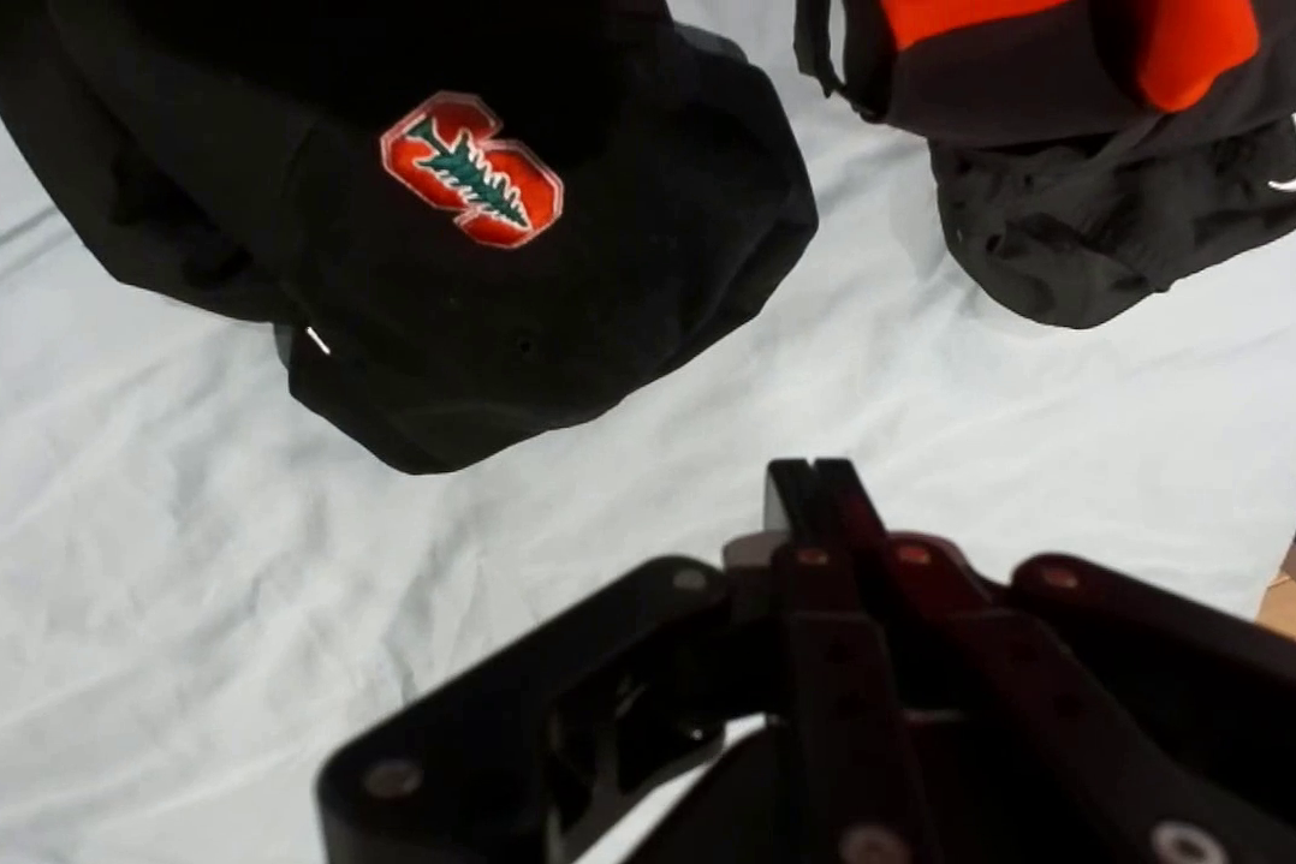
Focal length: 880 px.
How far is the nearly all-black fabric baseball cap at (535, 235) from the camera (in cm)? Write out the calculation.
Physical size ≈ 23.4 cm
Edges: (79, 235), (812, 235)
Apparent size = 812 − 79 = 733 px
Depth = focal length × physical size / apparent size = 880 × 23.4 / 733 = 28.1 cm
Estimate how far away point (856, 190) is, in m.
0.39
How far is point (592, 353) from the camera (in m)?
0.29
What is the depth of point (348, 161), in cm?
25.3
